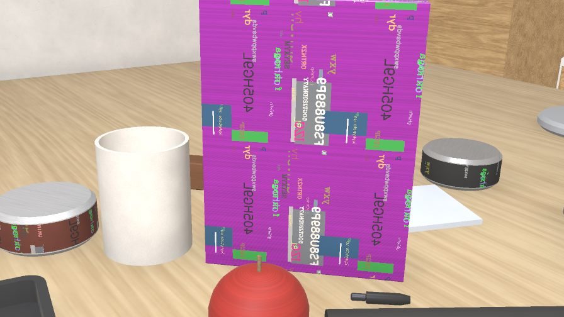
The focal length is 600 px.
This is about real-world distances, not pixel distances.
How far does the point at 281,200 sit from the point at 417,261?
12.9cm

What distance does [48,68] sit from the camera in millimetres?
1151

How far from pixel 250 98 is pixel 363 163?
3.68 inches

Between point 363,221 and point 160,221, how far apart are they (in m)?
0.157

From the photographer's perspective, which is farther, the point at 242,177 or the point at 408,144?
the point at 242,177

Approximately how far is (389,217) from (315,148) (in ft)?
0.247

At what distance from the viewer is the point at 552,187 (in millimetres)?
654

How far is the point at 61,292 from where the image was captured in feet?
1.437

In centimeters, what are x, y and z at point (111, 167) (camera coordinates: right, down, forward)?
(-12.9, 0.7, 45.4)

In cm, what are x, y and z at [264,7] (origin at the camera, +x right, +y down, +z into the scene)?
(-1.2, -10.3, 40.9)

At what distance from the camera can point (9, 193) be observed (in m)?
0.521

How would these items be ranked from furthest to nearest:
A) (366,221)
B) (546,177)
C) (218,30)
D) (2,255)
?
(546,177)
(2,255)
(366,221)
(218,30)

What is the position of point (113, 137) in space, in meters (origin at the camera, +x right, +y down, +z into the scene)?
(-0.139, -0.017, 0.499)

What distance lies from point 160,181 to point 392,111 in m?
0.181

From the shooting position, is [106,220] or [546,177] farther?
[546,177]

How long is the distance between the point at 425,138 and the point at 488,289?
384mm

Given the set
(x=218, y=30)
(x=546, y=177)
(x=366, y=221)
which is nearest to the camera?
(x=218, y=30)

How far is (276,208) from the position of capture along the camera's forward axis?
0.456 m

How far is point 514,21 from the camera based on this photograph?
2718 mm

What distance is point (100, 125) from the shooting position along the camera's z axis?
845mm

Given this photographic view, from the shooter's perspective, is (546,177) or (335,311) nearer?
(335,311)

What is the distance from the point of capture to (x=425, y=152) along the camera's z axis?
660mm

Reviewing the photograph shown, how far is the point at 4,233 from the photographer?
481 millimetres
